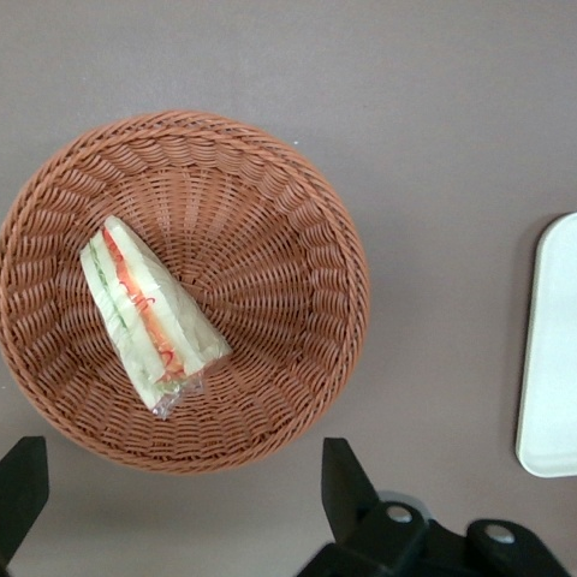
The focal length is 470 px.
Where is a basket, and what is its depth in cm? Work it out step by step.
Position in the image: (316, 216)
Opposite edges: (68, 144), (290, 440)
Apparent span = √((290 − 68)² + (440 − 144)²) = 370 px
Actual span ≈ 28.8 cm
Distance from the camera = focal length × actual span ÷ apparent span = 470 × 28.8 ÷ 370 = 36.6 cm
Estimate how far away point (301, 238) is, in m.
0.39
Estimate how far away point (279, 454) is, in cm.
46.3
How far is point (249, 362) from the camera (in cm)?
41.7
